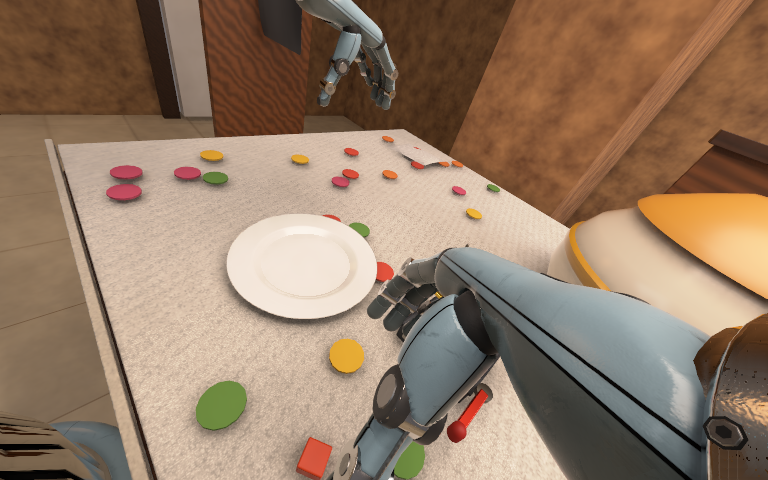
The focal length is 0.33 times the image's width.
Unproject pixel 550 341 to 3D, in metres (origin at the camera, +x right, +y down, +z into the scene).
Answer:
(0.038, 0.023, 0.062)

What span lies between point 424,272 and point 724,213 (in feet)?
1.647

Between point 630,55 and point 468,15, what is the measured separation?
1.963 m

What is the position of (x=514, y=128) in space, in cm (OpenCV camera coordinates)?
(49.2, -42.1, 103.7)

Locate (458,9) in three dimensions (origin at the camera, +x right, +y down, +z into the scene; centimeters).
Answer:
(61.7, -191.0, 227.8)

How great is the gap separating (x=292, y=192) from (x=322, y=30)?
2988mm

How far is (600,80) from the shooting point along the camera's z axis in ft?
2.733

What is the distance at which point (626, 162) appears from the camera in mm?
1830

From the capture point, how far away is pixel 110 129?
2003 millimetres

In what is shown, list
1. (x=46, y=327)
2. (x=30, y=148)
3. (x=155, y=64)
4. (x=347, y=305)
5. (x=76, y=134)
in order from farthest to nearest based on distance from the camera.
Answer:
(x=155, y=64) → (x=76, y=134) → (x=30, y=148) → (x=46, y=327) → (x=347, y=305)

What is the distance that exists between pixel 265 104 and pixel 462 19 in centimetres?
195.1

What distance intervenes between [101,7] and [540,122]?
2.795 metres

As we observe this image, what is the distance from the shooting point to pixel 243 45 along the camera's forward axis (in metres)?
1.115

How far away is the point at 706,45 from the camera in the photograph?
3.609ft

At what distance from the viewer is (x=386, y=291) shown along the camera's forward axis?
8.89 inches

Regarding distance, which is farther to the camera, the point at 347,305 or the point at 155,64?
the point at 155,64

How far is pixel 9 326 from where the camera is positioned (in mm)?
953

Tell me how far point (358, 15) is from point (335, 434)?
535mm

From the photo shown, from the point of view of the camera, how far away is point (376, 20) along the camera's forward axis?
285.9cm

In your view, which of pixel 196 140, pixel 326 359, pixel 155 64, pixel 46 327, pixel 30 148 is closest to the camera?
pixel 326 359

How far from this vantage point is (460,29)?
7.586 ft

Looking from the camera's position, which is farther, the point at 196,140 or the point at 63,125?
the point at 63,125
